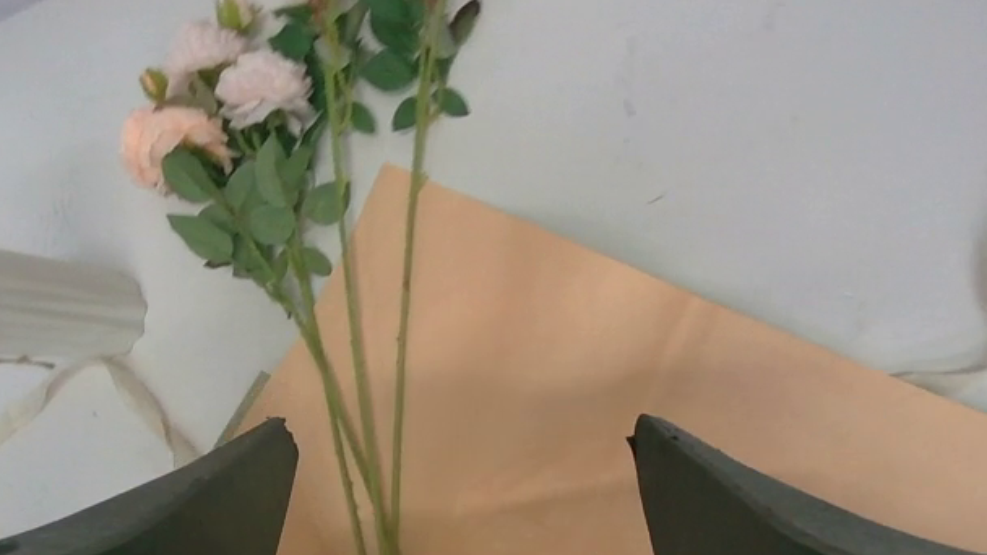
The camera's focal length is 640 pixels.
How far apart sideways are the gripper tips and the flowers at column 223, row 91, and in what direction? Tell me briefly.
18.7 cm left or so.
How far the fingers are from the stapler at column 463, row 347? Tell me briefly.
I can't see the stapler here.
